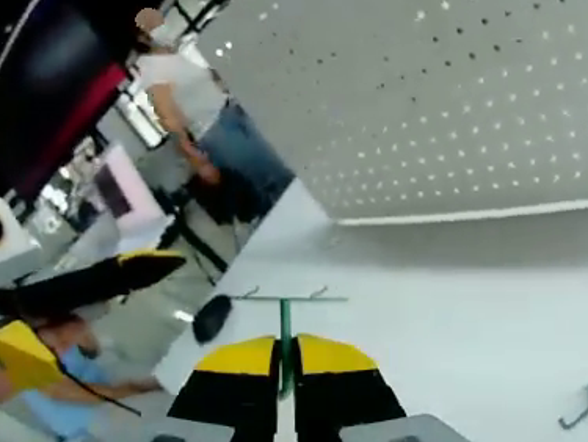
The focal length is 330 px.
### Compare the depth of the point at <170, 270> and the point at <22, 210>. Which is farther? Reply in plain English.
The point at <22, 210> is farther.

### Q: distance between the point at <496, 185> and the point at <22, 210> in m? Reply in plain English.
Somewhere around 5.790 m.

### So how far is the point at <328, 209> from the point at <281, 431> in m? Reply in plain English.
I'd say 0.349 m.

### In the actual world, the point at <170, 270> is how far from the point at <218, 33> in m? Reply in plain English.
I get 0.308 m.

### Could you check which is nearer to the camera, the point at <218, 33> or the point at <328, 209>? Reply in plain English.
The point at <218, 33>, by the look of it.

